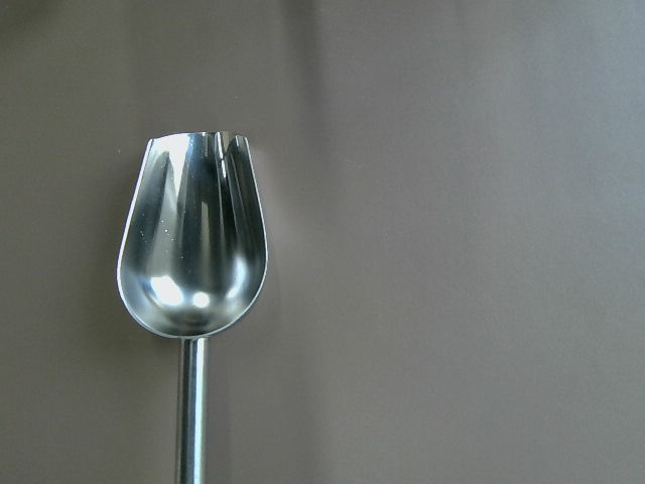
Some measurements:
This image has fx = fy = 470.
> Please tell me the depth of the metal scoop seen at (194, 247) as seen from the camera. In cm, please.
31.6 centimetres
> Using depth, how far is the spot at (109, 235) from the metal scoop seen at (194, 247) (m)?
0.074 metres
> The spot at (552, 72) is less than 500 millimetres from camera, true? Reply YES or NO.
YES
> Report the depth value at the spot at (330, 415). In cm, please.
32.5 centimetres
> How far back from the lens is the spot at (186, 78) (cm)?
34.2 centimetres
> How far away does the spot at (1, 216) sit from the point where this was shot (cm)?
34.6 centimetres
